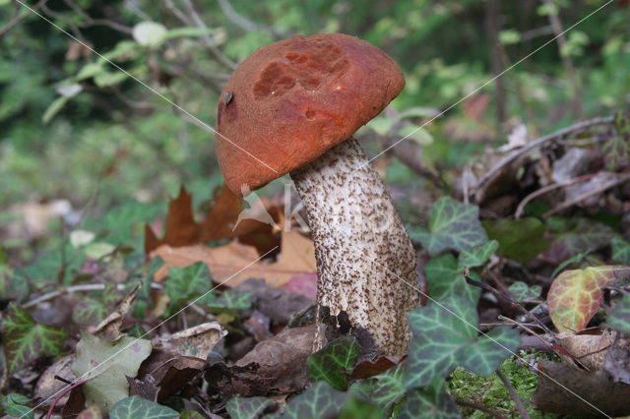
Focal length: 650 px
Would the bolete mushroom at <325, 169> go between two walls 20 cm apart?
(A) Yes
(B) No

A

Determine whether the bolete mushroom at <325, 169> or the mushroom stem at <359, 246> is larger by longest dimension.
(A) the mushroom stem
(B) the bolete mushroom

B

To pick up the mushroom stem at <359, 246>, how wide is it across?
(A) 4.4 cm
(B) 2.1 cm
(C) 9.5 cm
(D) 1.0 cm

A

For this image, determine the depth of the red mushroom cap.
(A) 52.3 cm
(B) 27.9 cm
(C) 14.9 cm
(D) 98.0 cm

B

